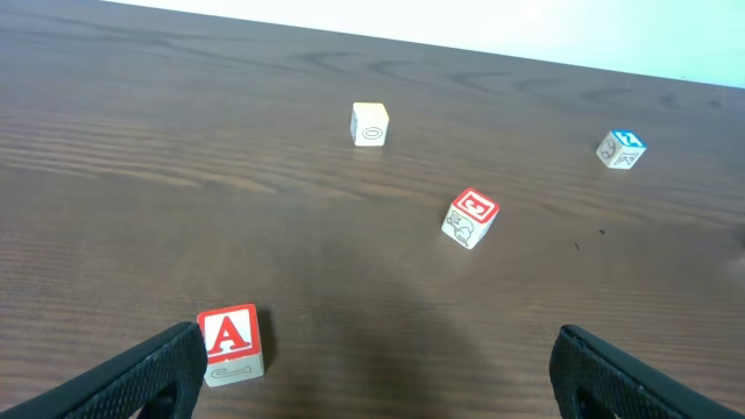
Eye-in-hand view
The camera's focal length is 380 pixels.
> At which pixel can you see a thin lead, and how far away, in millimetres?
Thin lead not visible.
